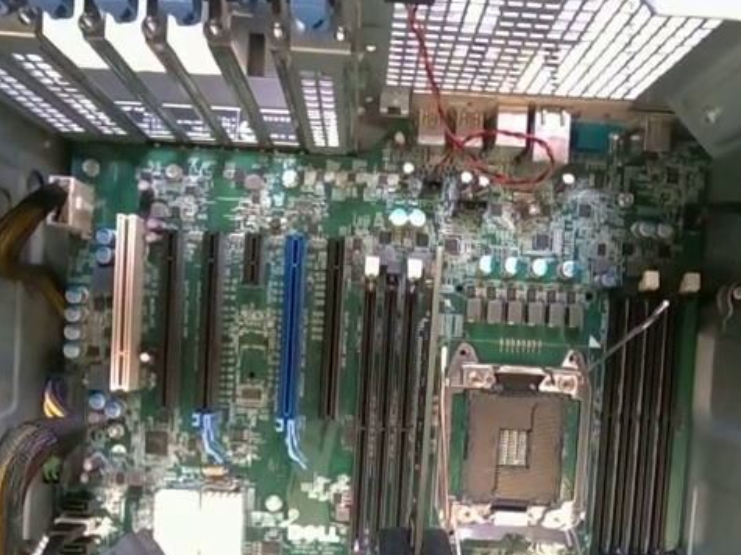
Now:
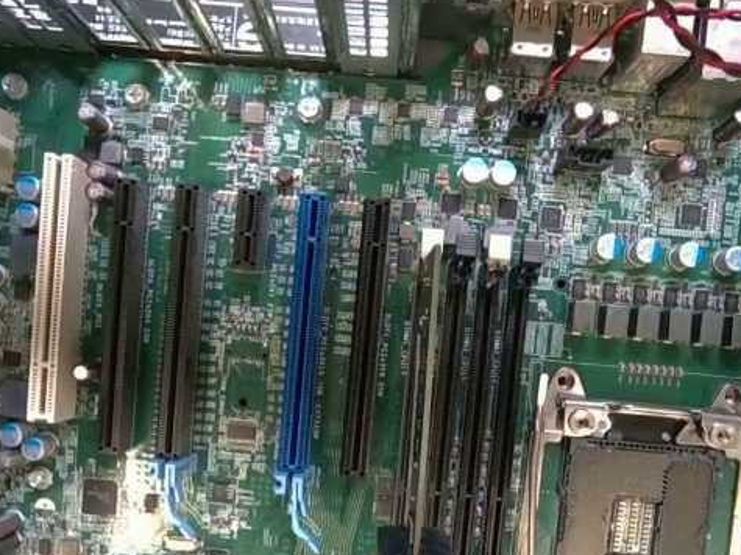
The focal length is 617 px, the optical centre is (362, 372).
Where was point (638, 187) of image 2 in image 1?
[507, 224]
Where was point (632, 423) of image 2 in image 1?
[509, 378]
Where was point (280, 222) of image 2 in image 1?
[272, 253]
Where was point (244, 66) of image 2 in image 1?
[245, 150]
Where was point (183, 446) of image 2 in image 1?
[213, 404]
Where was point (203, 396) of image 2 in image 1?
[225, 371]
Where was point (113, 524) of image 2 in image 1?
[165, 460]
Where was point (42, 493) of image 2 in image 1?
[117, 441]
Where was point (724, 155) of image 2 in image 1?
[562, 201]
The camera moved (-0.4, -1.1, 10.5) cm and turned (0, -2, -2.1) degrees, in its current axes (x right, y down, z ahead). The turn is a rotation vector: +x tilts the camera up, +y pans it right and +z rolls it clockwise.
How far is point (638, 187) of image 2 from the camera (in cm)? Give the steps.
Same point in image 1: (507, 224)
Lens distortion: small
Corrected for the turn = (507, 224) rotated by (0, 2, 2.1) degrees = (535, 229)
Parallax in x = 535 - 638 = -103 px
Pixels from centre = 535 - 362 = 173 px
Depth = (focal length · move right - pixels from centre · move ahead) / parallax = (617 · (-0.4) - 173 · 10.5) / (-103) = (-246.8 - 1816.5) / (-103) = -2063.3 / (-103) = 20.0 cm
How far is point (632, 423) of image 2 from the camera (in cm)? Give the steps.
Same point in image 1: (509, 378)
Lens distortion: small
Corrected for the turn = (509, 378) rotated by (0, 2, 2.1) degrees = (532, 384)
Parallax in x = 532 - 632 = -100 px
Pixels from centre = 532 - 362 = 170 px
Depth = (focal length · move right - pixels from centre · move ahead) / parallax = (617 · (-0.4) - 170 · 10.5) / (-100) = (-246.8 - 1785) / (-100) = -2031.8 / (-100) = 20.3 cm
